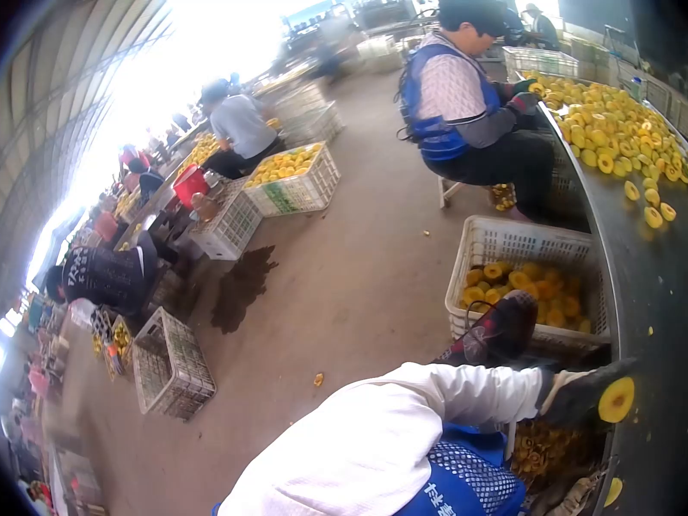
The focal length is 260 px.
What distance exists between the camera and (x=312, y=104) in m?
1.996

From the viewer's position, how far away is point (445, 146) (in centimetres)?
87.4

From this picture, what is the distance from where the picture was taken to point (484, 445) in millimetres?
239

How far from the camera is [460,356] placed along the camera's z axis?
17.55 inches

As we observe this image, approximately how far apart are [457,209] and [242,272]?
4.006ft

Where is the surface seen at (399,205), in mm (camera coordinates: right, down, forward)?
(289, -277, 1355)

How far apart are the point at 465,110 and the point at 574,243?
0.562 meters

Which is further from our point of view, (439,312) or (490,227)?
(439,312)

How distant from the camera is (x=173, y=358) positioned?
0.933 metres

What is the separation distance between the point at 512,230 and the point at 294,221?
4.040 feet

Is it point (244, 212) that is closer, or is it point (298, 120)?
point (244, 212)

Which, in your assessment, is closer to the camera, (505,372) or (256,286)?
(505,372)

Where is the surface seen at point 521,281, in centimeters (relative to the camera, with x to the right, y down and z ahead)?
(58.2, 7.2, 72.4)

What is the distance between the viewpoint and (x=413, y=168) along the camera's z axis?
158.1 centimetres

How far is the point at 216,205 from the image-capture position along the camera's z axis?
148.4 cm

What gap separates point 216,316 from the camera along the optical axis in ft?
4.329

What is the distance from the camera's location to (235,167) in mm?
1931

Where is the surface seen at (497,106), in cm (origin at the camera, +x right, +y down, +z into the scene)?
(57.1, -58.2, 75.5)

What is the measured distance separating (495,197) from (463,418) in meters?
1.173

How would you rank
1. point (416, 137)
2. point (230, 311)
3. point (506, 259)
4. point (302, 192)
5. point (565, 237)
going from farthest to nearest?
point (302, 192) → point (230, 311) → point (416, 137) → point (506, 259) → point (565, 237)

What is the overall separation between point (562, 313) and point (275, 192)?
1530 millimetres

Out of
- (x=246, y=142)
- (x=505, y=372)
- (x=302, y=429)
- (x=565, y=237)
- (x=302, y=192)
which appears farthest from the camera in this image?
(x=246, y=142)

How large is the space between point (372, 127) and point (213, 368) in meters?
2.311
